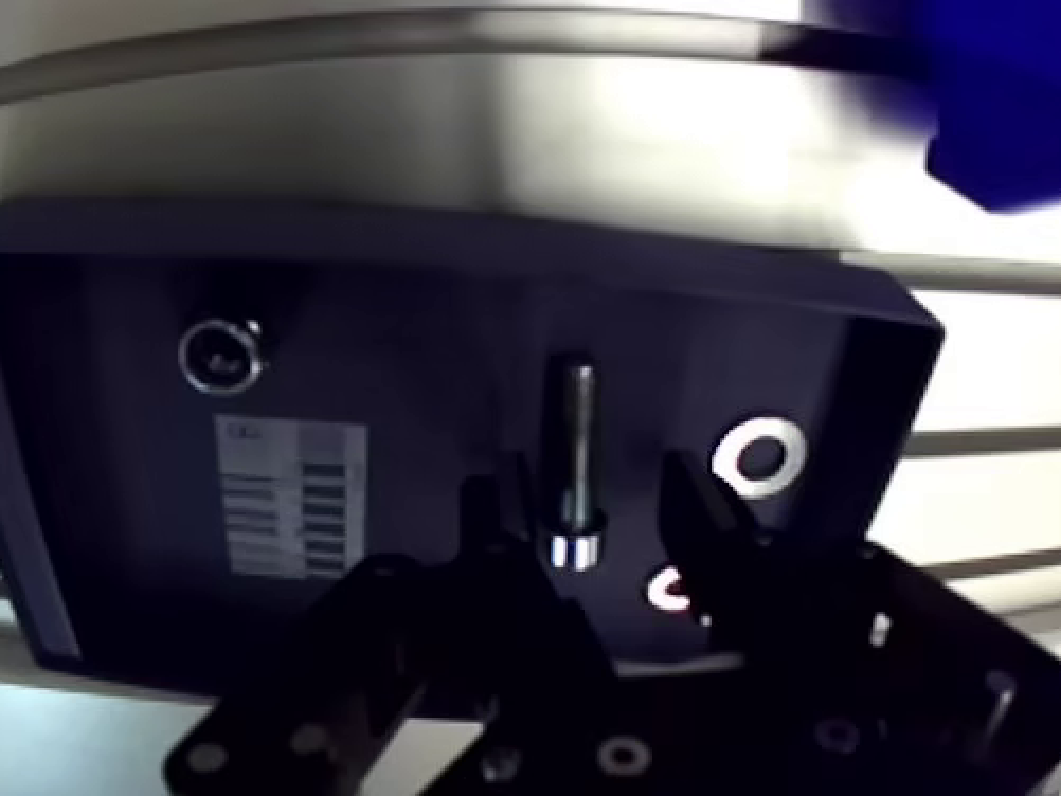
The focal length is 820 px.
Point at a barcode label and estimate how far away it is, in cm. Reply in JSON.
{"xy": [293, 468], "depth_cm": 19.1}
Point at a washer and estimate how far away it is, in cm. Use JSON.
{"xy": [767, 426], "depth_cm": 18.1}
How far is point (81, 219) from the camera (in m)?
0.148
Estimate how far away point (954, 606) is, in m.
0.112
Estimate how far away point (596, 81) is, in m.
0.151
